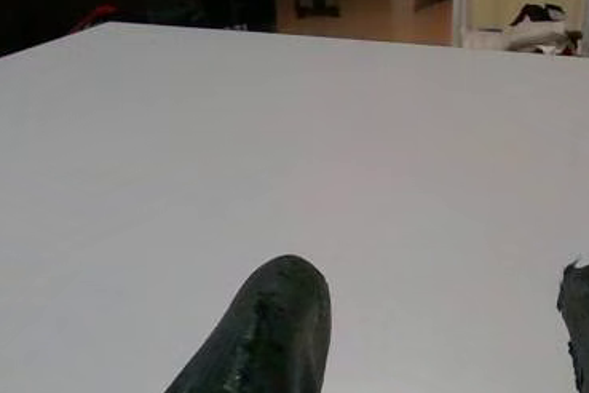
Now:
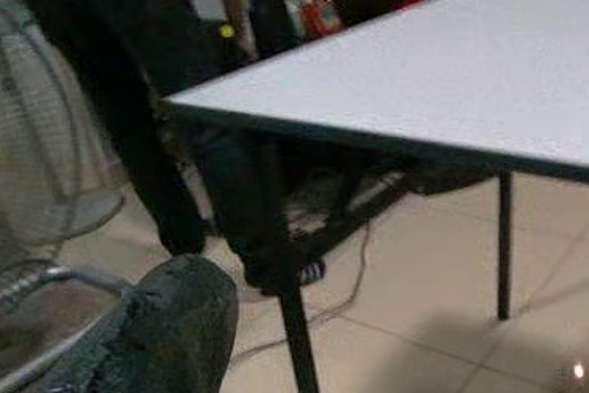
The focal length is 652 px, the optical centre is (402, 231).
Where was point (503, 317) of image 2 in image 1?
out of view
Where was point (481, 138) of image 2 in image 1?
out of view
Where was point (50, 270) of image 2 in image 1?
out of view
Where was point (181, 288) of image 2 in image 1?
on the gripper
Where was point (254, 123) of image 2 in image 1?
out of view
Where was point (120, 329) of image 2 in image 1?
on the gripper
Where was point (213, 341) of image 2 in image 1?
on the gripper
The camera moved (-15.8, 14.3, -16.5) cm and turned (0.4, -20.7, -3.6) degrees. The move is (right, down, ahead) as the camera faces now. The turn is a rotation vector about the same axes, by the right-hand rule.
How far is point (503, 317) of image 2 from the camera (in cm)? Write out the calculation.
Match in image 1: out of view, so can't triangulate
Estimated depth ~ 125.1 cm
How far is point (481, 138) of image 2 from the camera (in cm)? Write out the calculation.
Match in image 1: out of view, so can't triangulate
Estimated depth ~ 44.3 cm
